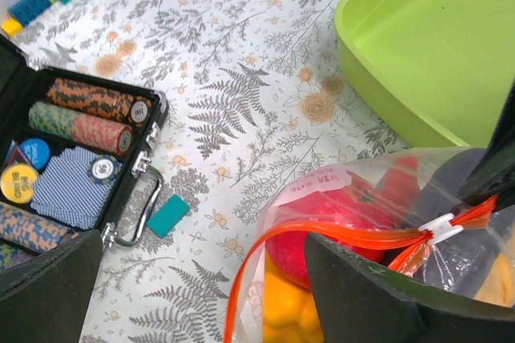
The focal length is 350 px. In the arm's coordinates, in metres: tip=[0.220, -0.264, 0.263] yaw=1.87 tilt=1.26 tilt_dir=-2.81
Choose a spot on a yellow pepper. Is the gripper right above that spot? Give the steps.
Yellow pepper: pixel (291, 324)
Spot straight below the gripper: (230, 299)
Error right in the image ≈ 0.047 m
Error up in the image ≈ -0.032 m
Image right, in the arm's axes = (cos(yaw), sin(yaw)) = (cos(1.87), sin(1.87)) = (-0.295, 0.956)
Image up, in the arm's axes = (-sin(yaw), cos(yaw)) = (-0.956, -0.295)
Move = error right * image right + error up * image up = 0.047 * (-0.295, 0.956) + (-0.032) * (-0.956, -0.295) = (0.017, 0.054) m
New position = tip + move = (0.220, -0.264) + (0.017, 0.054) = (0.237, -0.210) m
Distance to move = sqrt(0.017^2 + 0.054^2) = 0.057 m
Lined up (within 0.02 m)? 0.057 >= 0.02, so no
